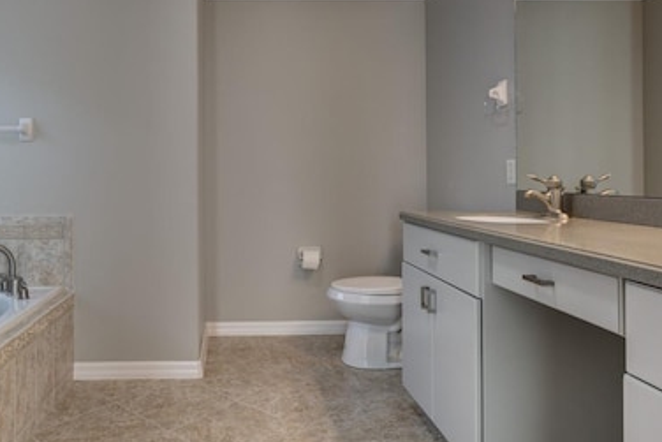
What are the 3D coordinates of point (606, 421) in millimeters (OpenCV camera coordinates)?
(804, 591, 1732)

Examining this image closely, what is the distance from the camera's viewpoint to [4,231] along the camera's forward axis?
7.90 ft

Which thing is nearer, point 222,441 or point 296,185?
point 222,441

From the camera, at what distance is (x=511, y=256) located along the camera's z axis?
1502 millimetres

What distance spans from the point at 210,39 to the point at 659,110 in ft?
7.82

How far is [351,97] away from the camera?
3.34 metres

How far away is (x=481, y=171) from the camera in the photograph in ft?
9.10

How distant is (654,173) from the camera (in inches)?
70.2

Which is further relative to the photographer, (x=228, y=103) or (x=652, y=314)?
(x=228, y=103)

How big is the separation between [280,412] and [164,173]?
126 centimetres

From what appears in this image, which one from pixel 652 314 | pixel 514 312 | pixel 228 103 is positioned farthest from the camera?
pixel 228 103

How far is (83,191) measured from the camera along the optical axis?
2.48 meters

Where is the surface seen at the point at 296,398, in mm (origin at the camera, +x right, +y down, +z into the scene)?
(-172, 800, 2415)

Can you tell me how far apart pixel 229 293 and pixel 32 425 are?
4.89ft

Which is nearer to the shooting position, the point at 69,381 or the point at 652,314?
the point at 652,314

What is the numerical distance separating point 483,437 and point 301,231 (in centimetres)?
189

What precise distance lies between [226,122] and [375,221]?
45.4 inches

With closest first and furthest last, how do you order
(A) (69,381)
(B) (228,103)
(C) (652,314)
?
(C) (652,314)
(A) (69,381)
(B) (228,103)

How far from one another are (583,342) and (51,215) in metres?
2.32

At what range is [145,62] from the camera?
2.48 m

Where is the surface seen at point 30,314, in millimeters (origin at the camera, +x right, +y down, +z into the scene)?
(-1256, 390, 2039)

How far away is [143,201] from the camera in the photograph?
8.33 ft

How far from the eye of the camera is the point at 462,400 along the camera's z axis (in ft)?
5.76
